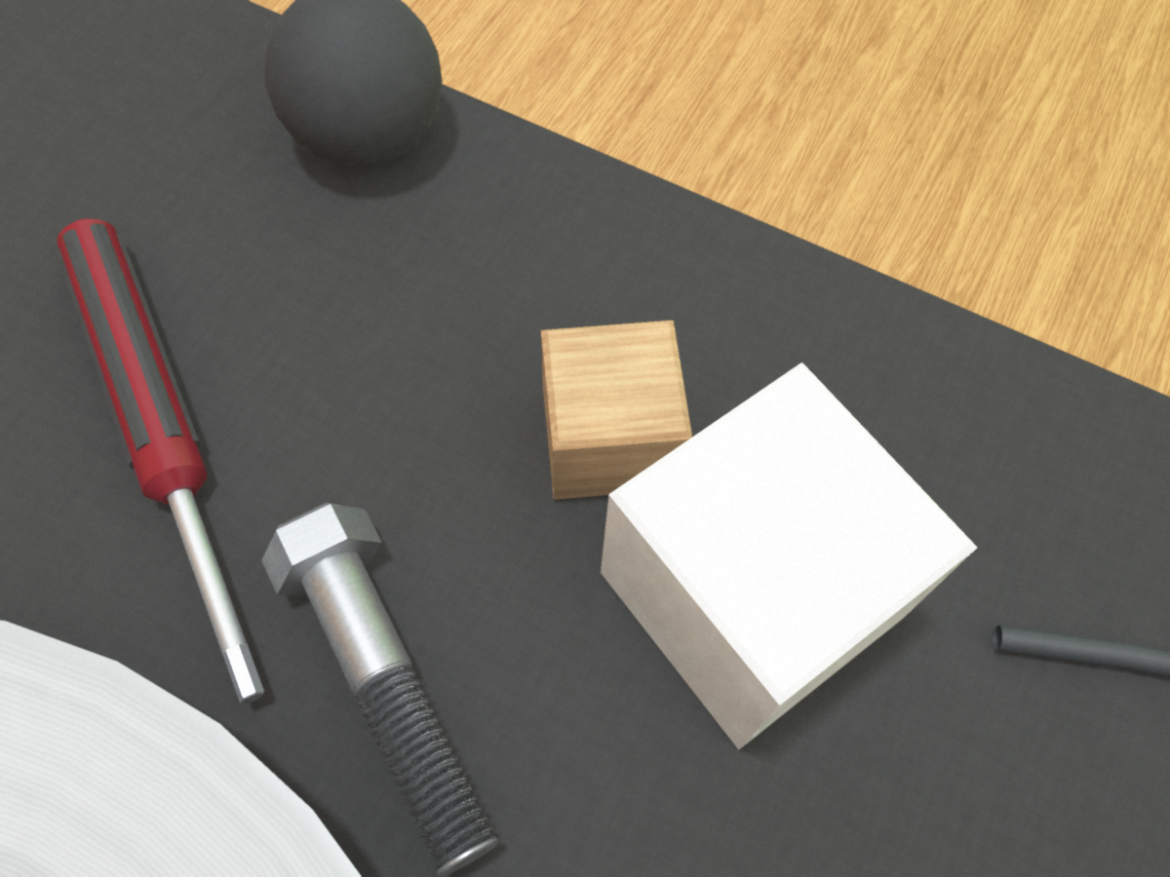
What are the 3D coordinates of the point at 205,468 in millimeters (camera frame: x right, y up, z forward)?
(-77, -6, 213)

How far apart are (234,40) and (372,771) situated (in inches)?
7.46

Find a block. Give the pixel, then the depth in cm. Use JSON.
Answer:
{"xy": [774, 551], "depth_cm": 16.9}

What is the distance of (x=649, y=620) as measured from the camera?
0.648 feet

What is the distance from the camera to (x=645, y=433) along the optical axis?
19.6 cm

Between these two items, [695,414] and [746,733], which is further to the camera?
[695,414]

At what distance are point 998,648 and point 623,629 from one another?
0.07m

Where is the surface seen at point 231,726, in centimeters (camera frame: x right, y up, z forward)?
(-6.6, -5.4, 19.7)

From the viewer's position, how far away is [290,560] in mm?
191

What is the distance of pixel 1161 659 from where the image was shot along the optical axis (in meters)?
0.20

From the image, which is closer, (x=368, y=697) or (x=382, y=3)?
(x=368, y=697)

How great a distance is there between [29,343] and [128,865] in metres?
0.12

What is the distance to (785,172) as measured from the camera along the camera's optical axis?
121.6 centimetres

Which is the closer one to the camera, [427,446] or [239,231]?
[427,446]

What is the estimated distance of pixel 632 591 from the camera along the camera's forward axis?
0.20 metres

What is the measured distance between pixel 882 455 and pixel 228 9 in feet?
0.69

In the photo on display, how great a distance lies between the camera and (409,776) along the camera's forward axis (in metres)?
0.18

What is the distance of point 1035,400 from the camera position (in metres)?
0.23

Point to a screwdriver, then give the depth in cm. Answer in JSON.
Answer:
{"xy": [149, 413], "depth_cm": 21.0}
